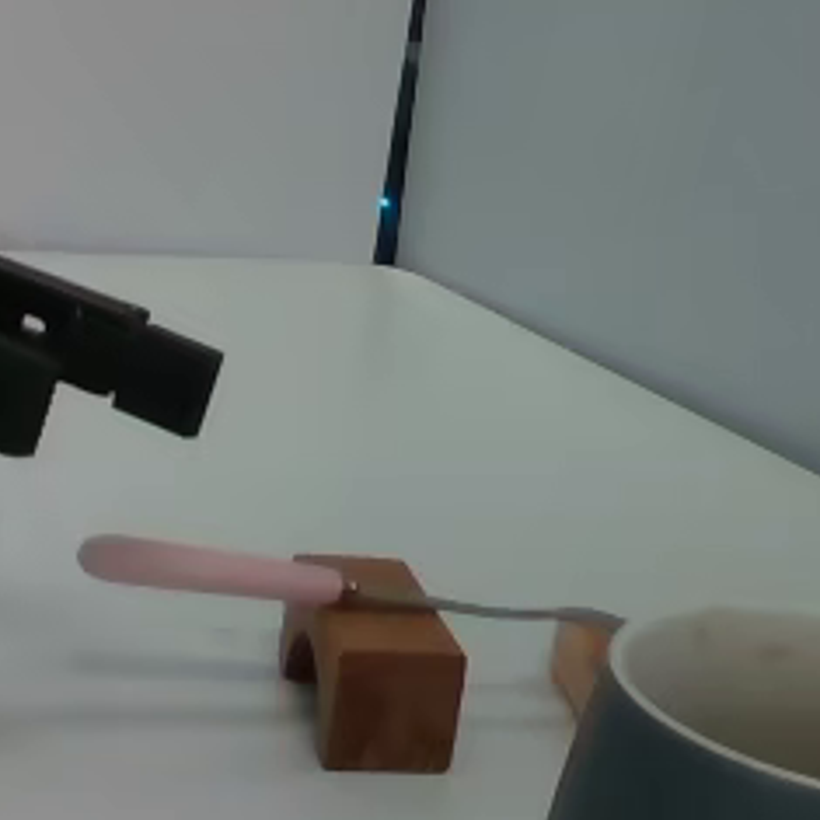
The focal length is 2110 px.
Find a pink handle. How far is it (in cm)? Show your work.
Pixel: (155, 563)
Edges: (80, 554), (343, 591)
Apparent span = sqrt((343 - 80)^2 + (591 - 554)^2) = 266 px
Real span: about 6.0 cm
Distance from the camera = focal length * real span / apparent span = 2110 * 6.0 / 266 = 47.6 cm
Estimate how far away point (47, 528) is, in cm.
58.9
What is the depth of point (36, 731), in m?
0.465
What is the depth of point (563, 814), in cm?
33.0
